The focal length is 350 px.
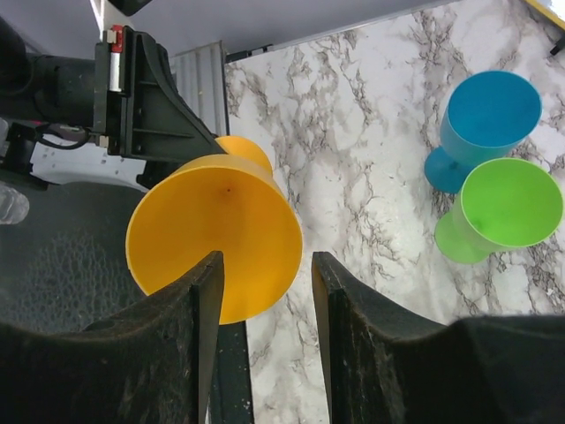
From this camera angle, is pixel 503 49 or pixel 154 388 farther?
pixel 503 49

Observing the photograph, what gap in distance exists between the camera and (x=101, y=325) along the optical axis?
0.242 ft

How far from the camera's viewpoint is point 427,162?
496mm

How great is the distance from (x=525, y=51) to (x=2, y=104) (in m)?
0.643

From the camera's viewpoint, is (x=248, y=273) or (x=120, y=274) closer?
(x=248, y=273)

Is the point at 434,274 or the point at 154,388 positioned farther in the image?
the point at 434,274

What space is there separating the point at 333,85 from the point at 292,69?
7.9 cm

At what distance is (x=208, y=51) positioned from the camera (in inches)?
25.28

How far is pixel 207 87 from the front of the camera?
0.624 meters

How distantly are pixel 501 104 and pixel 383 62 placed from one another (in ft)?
0.799

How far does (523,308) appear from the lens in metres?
0.427

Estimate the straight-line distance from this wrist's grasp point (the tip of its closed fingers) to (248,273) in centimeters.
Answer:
5.1

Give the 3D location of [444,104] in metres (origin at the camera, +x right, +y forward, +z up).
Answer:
(0.239, 0.514, 0.162)

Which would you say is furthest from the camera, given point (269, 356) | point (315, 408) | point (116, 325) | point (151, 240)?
point (269, 356)

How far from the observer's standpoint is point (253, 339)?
0.497m

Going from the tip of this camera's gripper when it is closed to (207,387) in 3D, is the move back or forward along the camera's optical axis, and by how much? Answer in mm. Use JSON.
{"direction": "back", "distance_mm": 40}

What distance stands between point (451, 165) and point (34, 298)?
2.340ft

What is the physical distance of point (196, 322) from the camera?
0.311 feet

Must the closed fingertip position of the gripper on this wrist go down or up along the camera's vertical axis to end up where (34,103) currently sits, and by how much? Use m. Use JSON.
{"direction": "up", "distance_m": 0.107}

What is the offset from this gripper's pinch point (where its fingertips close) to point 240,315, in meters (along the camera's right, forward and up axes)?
(-0.016, 0.030, -0.035)

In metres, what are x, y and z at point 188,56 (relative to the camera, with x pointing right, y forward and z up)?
(-0.180, 0.651, 0.297)

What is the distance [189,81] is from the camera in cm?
63.8

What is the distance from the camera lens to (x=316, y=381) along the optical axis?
0.463 m

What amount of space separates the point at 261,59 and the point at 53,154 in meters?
0.365

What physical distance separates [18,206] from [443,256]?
73.3 centimetres

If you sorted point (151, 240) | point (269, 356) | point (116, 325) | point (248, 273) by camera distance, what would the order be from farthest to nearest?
1. point (269, 356)
2. point (248, 273)
3. point (151, 240)
4. point (116, 325)

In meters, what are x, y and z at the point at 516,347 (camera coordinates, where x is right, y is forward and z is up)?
(0.022, 0.033, -0.013)
